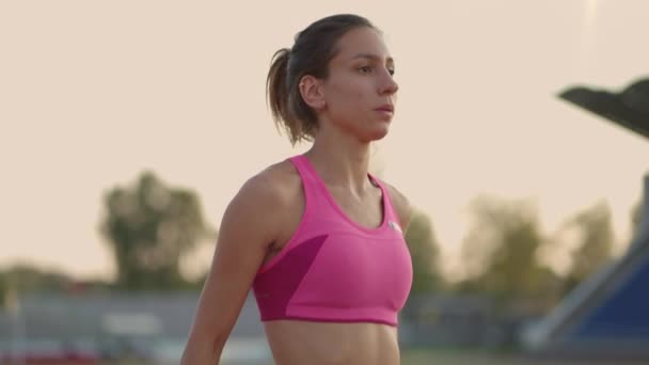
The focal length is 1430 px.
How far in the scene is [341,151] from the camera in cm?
312

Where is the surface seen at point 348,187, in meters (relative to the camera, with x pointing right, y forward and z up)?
(0.05, 3.13, -0.01)

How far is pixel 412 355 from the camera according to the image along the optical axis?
6228cm

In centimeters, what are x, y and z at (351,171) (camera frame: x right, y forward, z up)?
(6, 315, 2)

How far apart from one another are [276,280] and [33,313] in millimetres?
74527

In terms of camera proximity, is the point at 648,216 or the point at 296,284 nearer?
the point at 296,284

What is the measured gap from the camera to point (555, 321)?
3784 cm

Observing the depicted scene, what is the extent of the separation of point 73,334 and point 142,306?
506cm

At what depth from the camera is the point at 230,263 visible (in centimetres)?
298

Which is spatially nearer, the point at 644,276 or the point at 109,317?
the point at 644,276

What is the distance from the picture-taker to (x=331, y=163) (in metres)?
3.12

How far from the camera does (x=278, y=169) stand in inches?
119

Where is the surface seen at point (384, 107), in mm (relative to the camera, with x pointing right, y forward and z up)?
(127, 3021, 159)

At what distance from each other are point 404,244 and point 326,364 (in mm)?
338

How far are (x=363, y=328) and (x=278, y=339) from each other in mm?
181

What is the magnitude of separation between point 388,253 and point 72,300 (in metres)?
77.5

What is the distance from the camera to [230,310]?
3.01m

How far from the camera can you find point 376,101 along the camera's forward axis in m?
3.01

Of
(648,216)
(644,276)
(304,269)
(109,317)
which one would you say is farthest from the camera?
(109,317)

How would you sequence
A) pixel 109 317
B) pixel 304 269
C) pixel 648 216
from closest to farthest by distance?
1. pixel 304 269
2. pixel 648 216
3. pixel 109 317

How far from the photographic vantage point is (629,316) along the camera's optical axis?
3731 centimetres

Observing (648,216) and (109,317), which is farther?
(109,317)

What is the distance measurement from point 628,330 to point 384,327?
3562cm
